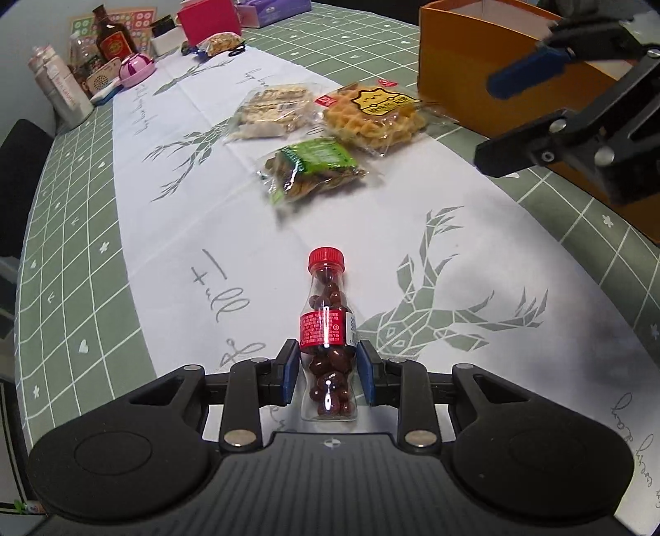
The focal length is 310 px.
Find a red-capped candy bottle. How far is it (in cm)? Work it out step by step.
Location: (328, 337)
Edge pixels: (300, 333), (355, 333)
Apparent span = 355 - 300 = 55 px
Physical span: about 2.7 cm
Distance from the camera = focal length * physical span / apparent span = 310 * 2.7 / 55 = 15.2 cm
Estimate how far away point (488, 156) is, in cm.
11.7
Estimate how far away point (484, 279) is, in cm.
18.6
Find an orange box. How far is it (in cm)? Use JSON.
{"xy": [468, 40], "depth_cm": 17.9}
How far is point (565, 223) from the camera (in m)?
0.20
